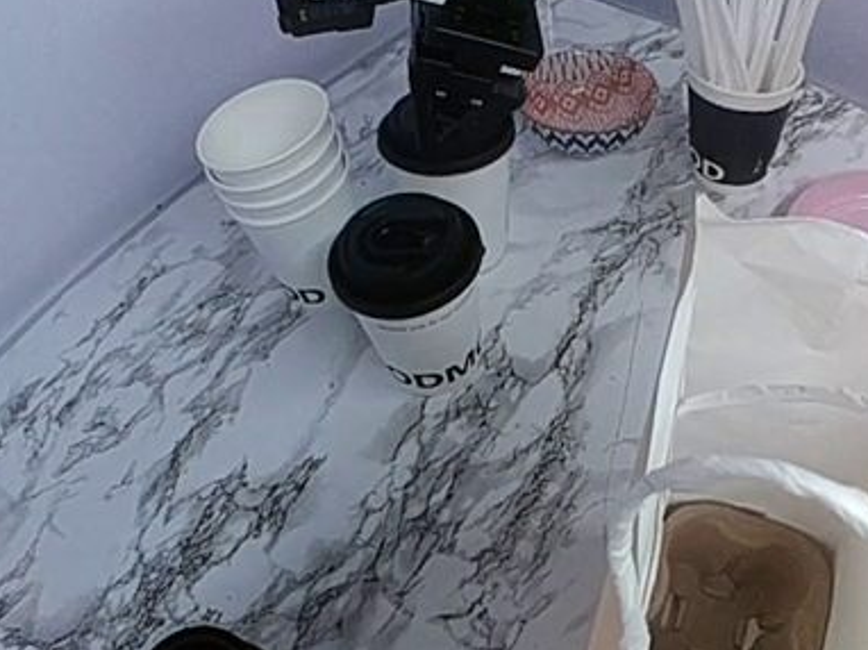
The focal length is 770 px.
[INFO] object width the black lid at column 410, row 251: 8.7 cm
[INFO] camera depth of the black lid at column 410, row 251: 41.2 cm
